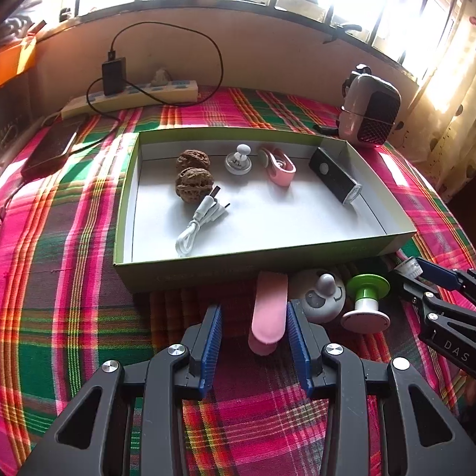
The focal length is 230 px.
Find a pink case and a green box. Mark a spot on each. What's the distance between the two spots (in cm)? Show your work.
Pink case: at (269, 314), depth ≈ 11.8 cm
Green box: at (253, 267), depth ≈ 13.5 cm
Gap across the image ≈ 2.5 cm
Depth gap = 13.5 - 11.8 = 1.7 cm
Straight-line distance = √(gap across the image² + depth gap²) = √(2.5² + 1.7²) = 3.0 cm
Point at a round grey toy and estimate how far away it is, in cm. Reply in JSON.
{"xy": [317, 295], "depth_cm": 13.1}
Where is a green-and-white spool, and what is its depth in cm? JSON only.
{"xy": [365, 304], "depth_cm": 13.0}
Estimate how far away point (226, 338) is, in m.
0.126
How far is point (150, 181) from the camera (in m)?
0.183
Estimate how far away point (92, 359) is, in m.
0.097
